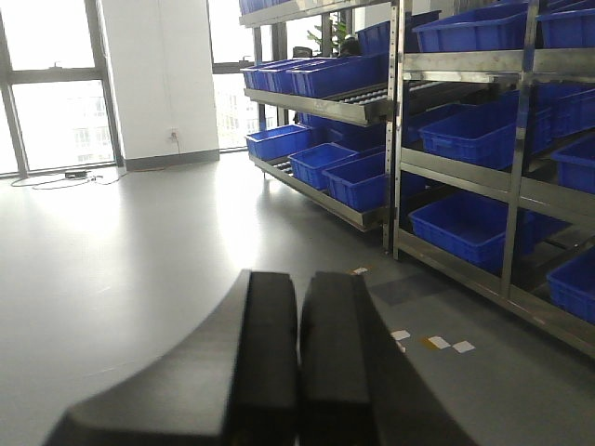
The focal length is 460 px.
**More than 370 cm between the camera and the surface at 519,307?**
no

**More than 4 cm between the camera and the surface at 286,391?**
yes

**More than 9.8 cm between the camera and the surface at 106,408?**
no

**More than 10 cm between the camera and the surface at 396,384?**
no

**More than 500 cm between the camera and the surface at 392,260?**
no

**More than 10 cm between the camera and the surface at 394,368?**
no

